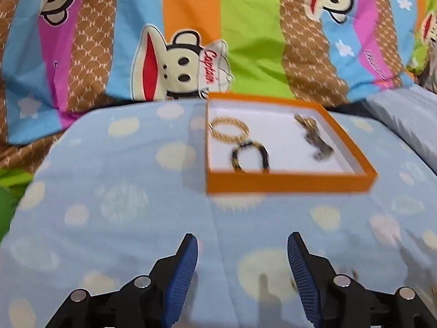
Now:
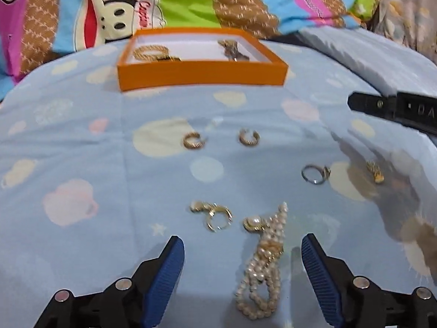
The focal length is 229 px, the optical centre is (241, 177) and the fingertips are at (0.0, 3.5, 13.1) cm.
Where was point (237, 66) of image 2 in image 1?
[333, 177]
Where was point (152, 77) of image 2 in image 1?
[244, 184]
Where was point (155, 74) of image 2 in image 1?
[250, 182]
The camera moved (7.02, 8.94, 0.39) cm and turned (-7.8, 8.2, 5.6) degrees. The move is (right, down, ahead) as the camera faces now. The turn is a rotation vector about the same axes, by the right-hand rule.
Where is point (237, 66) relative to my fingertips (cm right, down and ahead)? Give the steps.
Match in image 1: (333, 177)
Lens distortion: too large to triangulate
Depth by eye: about 24.6 cm
Right of the camera: about -0.4 cm
Down from the camera: about -13.0 cm
Offset = (right, down, depth) - fingertips = (-0.4, -13.0, 24.6) - (0.0, 3.5, 13.1) = (-0.4, -16.5, 11.5) cm
Between the fingers? no
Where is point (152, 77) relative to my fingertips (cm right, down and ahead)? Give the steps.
Match in image 1: (244, 184)
Lens distortion: too large to triangulate
Depth by eye: about 22.6 cm
Right of the camera: about -10.0 cm
Down from the camera: about -11.2 cm
Offset = (right, down, depth) - fingertips = (-10.0, -11.2, 22.6) - (0.0, 3.5, 13.1) = (-10.0, -14.7, 9.5) cm
Between the fingers? no
